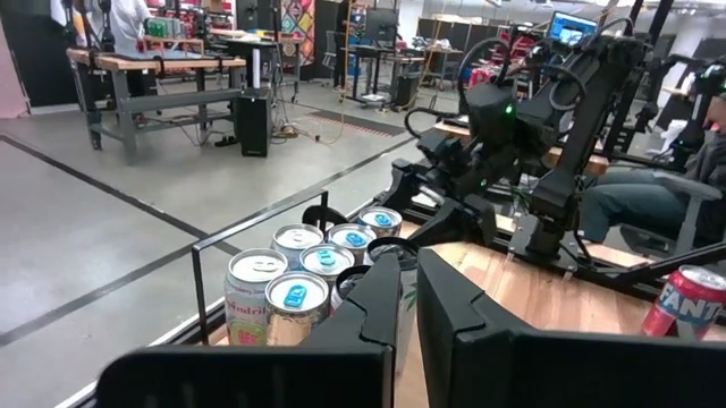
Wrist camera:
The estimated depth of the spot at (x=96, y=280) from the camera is 1814 millimetres.
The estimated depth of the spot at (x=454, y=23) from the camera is 4945 millimetres.
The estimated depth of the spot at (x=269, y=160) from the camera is 3616 millimetres.
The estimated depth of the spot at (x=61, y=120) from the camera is 4015 millimetres.
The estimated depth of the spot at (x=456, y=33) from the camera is 4984 millimetres.
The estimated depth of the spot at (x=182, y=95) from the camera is 3365 millimetres.
